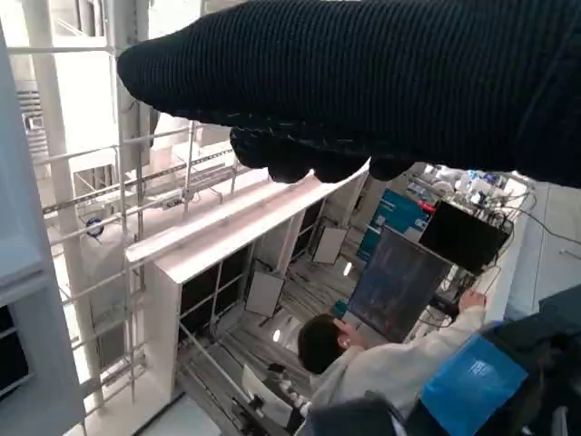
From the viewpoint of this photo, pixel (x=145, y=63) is 78 mm away.
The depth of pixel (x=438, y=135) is 58 mm.
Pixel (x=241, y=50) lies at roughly 66 mm from the camera.
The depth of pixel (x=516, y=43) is 49 mm.
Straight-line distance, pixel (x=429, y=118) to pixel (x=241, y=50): 35 mm.
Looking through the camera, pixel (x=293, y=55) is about 62 mm away.
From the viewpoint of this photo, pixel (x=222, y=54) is 68 mm away.
